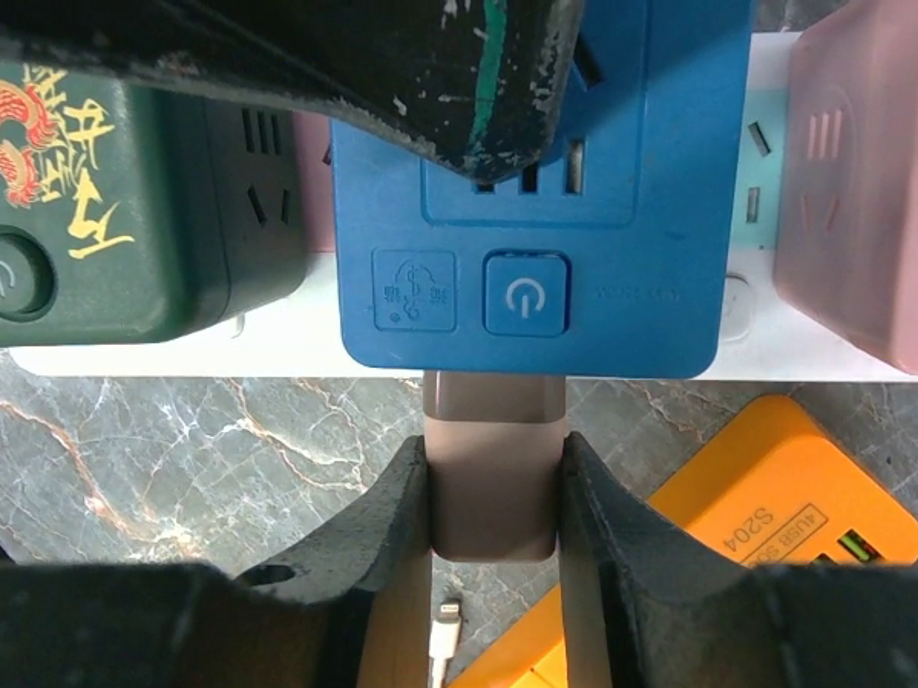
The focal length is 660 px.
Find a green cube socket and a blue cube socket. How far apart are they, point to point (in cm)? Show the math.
Green cube socket: pixel (83, 203), depth ~ 10.2 cm
Blue cube socket: pixel (549, 275), depth ~ 9.8 cm
Offset in the image plane ~ 7.3 cm
Depth offset = 10.2 - 9.8 = 0.4 cm
Total distance = sqrt(offset in the image plane**2 + depth offset**2) = sqrt(7.3**2 + 0.4**2) = 7.3 cm
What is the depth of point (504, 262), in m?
0.098
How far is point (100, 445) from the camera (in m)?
0.217
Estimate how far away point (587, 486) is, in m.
0.108
